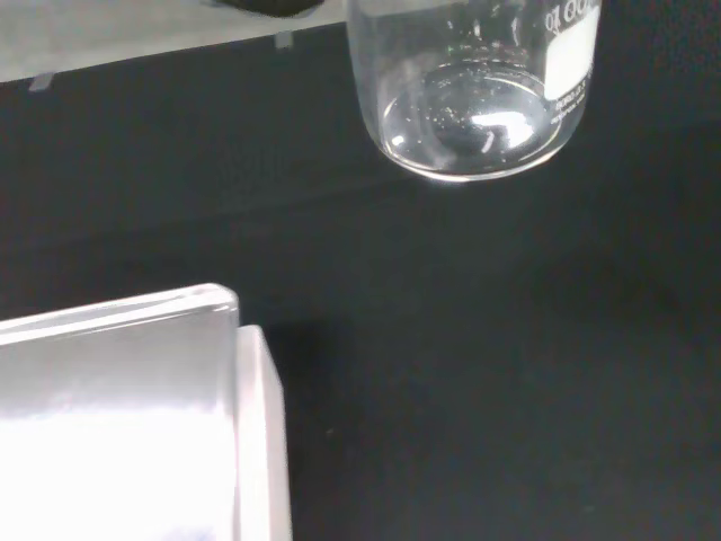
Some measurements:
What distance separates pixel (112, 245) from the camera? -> 0.414 m.
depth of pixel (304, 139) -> 0.487 m.
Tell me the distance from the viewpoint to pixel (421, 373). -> 0.330 m.
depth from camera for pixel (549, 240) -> 0.379 m.
